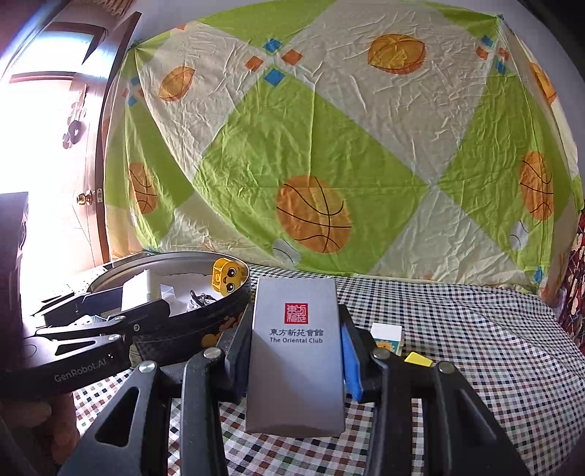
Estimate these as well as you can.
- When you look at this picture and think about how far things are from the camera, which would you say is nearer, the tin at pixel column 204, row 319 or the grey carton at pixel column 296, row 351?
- Closer: the grey carton
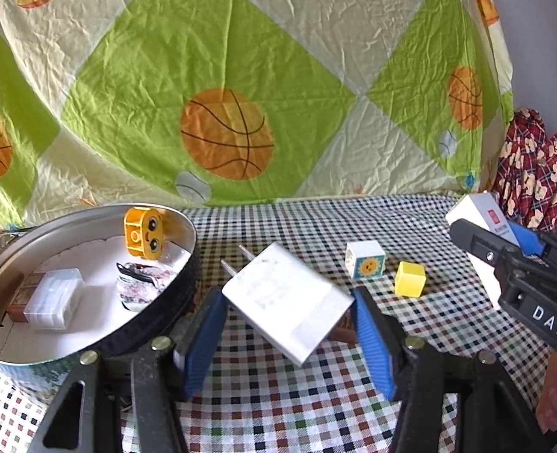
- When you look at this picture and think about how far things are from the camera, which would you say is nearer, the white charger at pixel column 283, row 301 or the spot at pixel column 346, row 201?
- Closer: the white charger at pixel column 283, row 301
